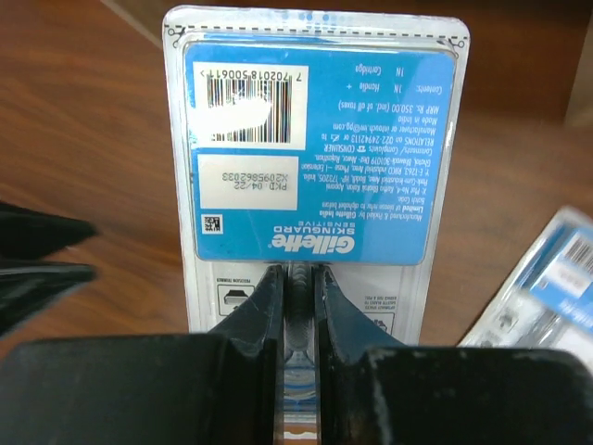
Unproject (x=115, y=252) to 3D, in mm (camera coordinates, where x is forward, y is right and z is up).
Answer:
(438, -228, -30)

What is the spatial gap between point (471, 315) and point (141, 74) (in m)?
0.455

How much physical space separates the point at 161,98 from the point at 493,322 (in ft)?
1.407

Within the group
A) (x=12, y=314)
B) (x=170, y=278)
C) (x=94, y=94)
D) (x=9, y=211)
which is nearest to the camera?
(x=12, y=314)

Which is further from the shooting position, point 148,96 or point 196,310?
point 148,96

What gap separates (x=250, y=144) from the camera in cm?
11.2

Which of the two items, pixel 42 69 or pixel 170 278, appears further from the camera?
pixel 42 69

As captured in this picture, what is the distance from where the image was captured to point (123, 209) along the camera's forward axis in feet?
1.433

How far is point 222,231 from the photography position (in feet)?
0.406

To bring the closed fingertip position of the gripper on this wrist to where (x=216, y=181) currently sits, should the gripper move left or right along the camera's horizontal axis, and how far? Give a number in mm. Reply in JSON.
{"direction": "left", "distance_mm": 27}

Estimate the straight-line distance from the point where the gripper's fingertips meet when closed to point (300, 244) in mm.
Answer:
28

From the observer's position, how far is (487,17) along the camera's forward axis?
345mm

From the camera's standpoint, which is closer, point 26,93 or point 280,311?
point 280,311

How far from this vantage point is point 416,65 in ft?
0.342

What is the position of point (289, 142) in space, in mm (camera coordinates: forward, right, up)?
(112, -4, 26)

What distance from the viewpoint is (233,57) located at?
0.343 ft

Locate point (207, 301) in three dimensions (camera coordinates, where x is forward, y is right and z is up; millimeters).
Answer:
(150, -40, -30)

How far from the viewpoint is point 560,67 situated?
32.9cm

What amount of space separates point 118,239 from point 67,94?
0.673 ft

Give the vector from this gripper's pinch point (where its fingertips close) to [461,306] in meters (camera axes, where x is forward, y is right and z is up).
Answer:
(0.193, 0.151, -0.056)

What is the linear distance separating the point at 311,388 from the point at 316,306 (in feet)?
0.200

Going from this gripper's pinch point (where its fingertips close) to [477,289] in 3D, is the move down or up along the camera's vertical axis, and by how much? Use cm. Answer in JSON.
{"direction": "down", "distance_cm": 4.0}

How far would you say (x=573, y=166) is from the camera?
12.75 inches

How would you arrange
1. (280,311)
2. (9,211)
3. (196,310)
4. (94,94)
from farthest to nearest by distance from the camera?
(94,94), (9,211), (196,310), (280,311)

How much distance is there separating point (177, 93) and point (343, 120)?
2.01 inches

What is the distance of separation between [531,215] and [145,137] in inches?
16.63

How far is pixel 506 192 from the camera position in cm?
33.7
